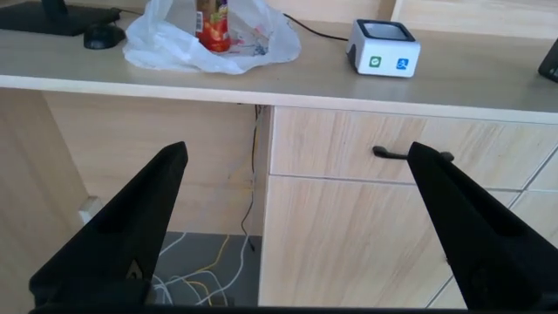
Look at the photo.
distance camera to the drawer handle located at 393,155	44.1 centimetres
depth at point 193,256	120.8 centimetres
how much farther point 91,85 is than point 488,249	31.0 centimetres
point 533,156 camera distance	46.4 centimetres
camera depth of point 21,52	45.5 centimetres
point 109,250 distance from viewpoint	7.2 centimetres
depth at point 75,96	89.6 centimetres
